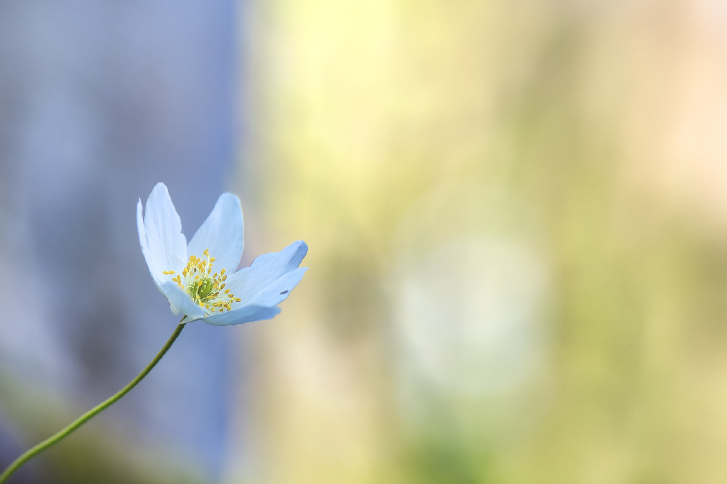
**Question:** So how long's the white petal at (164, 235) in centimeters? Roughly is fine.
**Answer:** 2

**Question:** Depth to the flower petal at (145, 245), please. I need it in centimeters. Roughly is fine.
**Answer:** 9

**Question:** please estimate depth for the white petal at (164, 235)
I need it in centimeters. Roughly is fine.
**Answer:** 10

